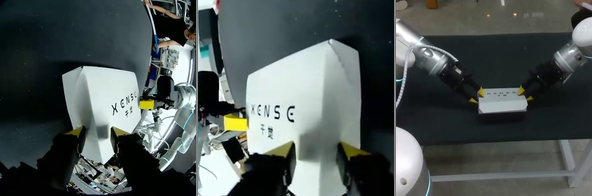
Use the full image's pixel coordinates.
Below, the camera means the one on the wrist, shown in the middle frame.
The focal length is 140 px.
The camera is separated from point (340,71) by 10.9 cm.
The box located at (305,111) sits 12.0 cm from the camera.
The range from the camera to point (325,158) is 10.2 cm.
The z-distance from the camera to point (288,67) is 14.0 cm.
Point (342,164) sits 9.0 cm from the camera.
